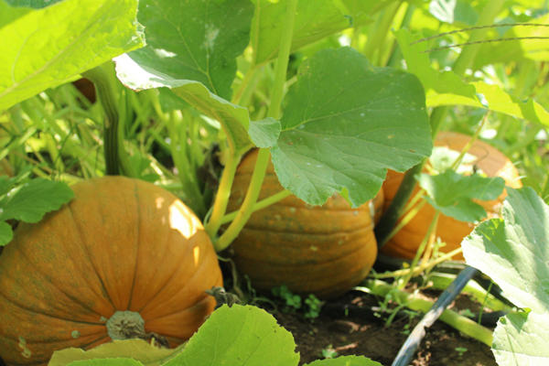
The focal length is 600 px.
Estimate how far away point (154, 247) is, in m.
0.918
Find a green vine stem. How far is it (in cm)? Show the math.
Location: (426, 306)
Opposite edges: (355, 287), (492, 337)
Span in pixels = √((492 - 355)² + (337 - 287)²) = 146 px
Actual span ≈ 24.1 cm
Distance from the camera = focal length × actual span / span in pixels = 600 × 24.1 / 146 = 99.0 cm
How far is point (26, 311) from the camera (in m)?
0.858
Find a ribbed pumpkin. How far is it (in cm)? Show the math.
Location: (302, 241)
Opposite edges: (229, 209), (370, 266)
Span in pixels = √((370 - 229)² + (266 - 209)²) = 152 px
Actual span ≈ 28.2 cm
Distance from the camera = focal length × actual span / span in pixels = 600 × 28.2 / 152 = 111.3 cm
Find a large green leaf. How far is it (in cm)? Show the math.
Location: (349, 128)
Opposite edges: (281, 181), (413, 75)
Span in pixels = √((413 - 281)² + (181 - 75)²) = 169 px
Actual span ≈ 25.8 cm
Distance from the camera = focal length × actual span / span in pixels = 600 × 25.8 / 169 = 91.6 cm
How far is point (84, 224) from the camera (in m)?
0.900
